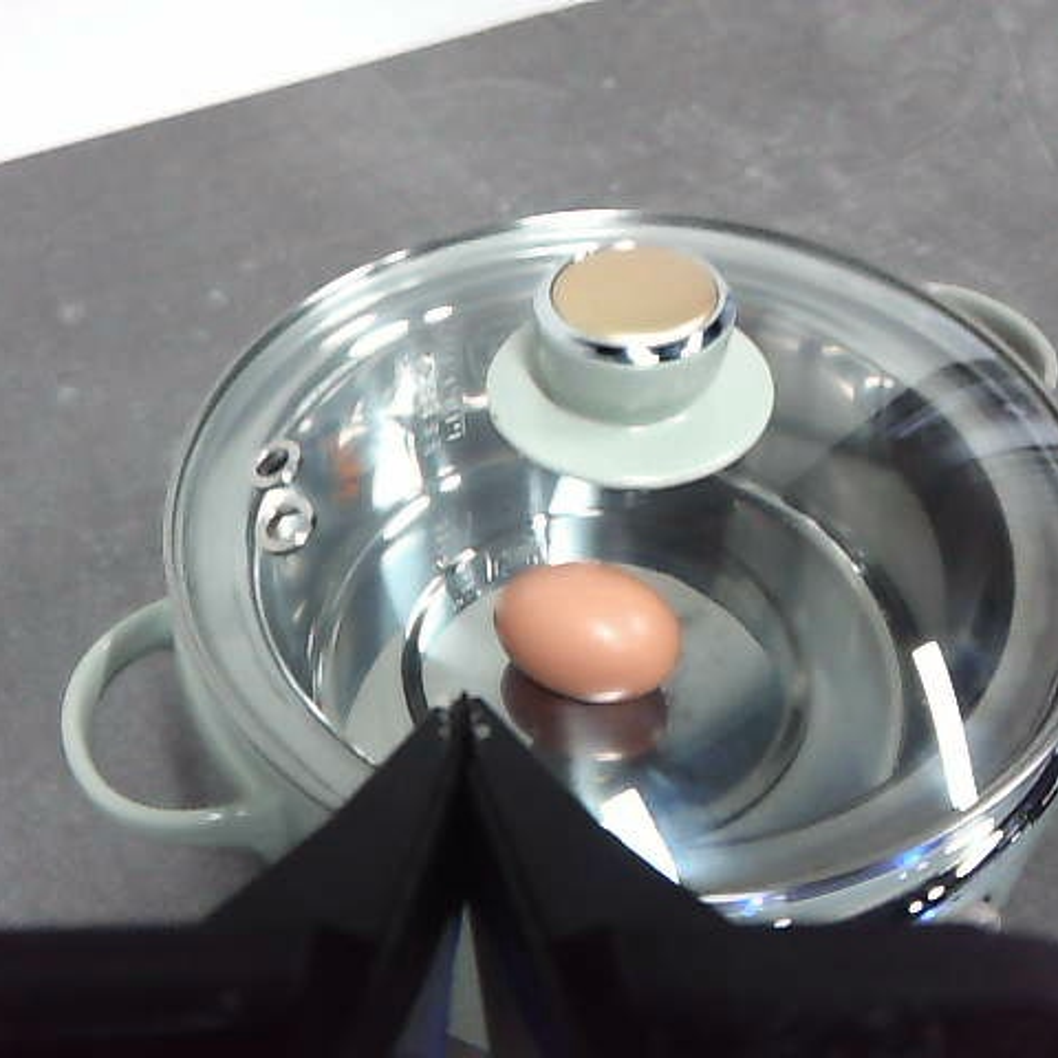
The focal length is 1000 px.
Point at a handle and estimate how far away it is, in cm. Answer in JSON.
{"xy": [1010, 329], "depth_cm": 31.1}
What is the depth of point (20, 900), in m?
0.353
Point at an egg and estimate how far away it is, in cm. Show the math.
Position in the image: (589, 629)
Endpoints: (497, 632), (679, 632)
Size in pixels = 679 − 497 = 182 px
Real size ≈ 5.6 cm
Distance = focal length × real size ÷ size in pixels = 1000 × 5.6 ÷ 182 = 30.8 cm
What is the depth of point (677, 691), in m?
0.342
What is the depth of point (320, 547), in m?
0.303
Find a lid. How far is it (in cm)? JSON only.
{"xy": [889, 578], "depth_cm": 31.0}
